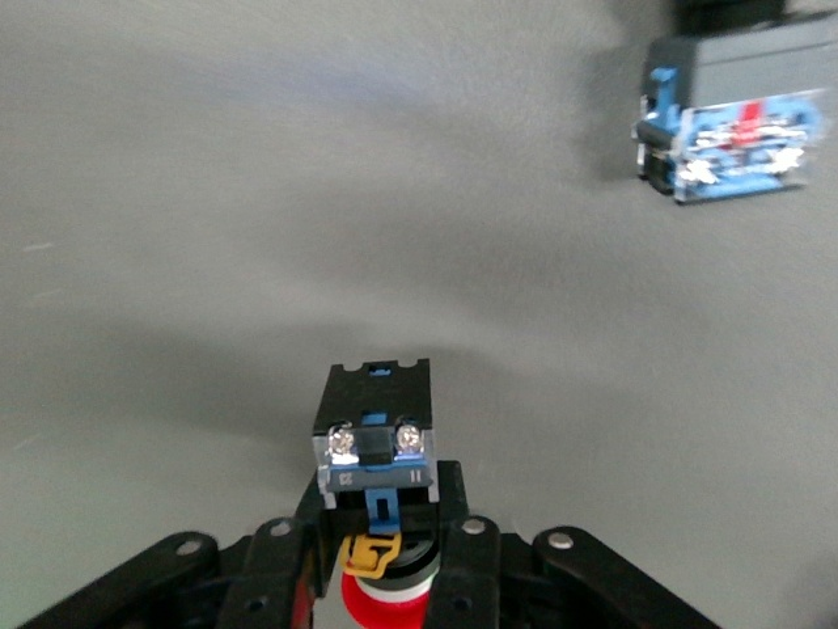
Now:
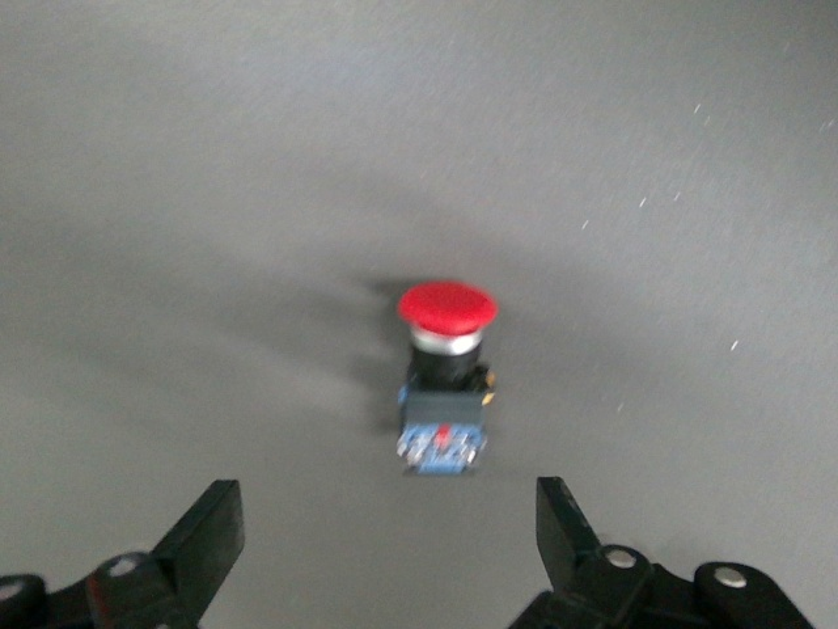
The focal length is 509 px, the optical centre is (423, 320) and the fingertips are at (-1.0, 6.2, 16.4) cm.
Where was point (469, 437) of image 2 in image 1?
[794, 121]
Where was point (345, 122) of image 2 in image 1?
out of view
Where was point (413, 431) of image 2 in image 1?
[697, 127]
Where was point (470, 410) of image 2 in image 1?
[802, 64]
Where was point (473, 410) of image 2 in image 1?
[807, 63]
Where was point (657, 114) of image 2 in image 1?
out of view
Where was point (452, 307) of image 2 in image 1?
out of view
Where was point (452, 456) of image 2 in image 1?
[761, 165]
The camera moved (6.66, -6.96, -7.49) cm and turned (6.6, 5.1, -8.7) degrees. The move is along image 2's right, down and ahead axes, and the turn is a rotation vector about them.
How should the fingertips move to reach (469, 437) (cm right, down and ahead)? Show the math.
Same point in image 1: (794, 121)
Lens distortion: small
Corrected for the turn = (794, 121) rotated by (-6.6, -5.1, 8.7) degrees = (738, 244)
Disparity in x = 738 - 469 = 269 px
Pixels from centre = 738 - 423 = 315 px
Depth = (focal length × move right - pixels from centre × move ahead) / disparity = (509 × 6.66 - 315 × (-7.49)) / 269 = (3389.94 - (-2359.35)) / 269 = 5749.29 / 269 = 21.4 cm
Right of the camera = (x - centre x) × depth / focal length = (469 - 423) × 21.4 / 509 = 1.9 cm
Down from the camera = (y - centre y) × depth / focal length = (437 - 320) × 21.4 / 509 = 4.9 cm
From the fingertips = (right, down, depth) - fingertips = (1.9, 4.9, 21.4) - (-1.0, 6.2, 16.4) = (2.9, -1.3, 5.0) cm
Between the fingers? no
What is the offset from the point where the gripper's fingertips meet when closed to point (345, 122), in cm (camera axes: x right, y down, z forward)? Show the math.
Same point in image 1: out of view, so can't triangulate
Depth by eye ≈ 19.6 cm
Right of the camera = (x - centre x) × depth / focal length = (345 - 423) × 19.6 / 509 = -3.0 cm
Down from the camera = (y - centre y) × depth / focal length = (122 - 320) × 19.6 / 509 = -7.6 cm
From the fingertips = (right, down, depth) - fingertips = (-3.0, -7.6, 19.6) - (-1.0, 6.2, 16.4) = (-2.0, -13.8, 3.2) cm
Between the fingers? no
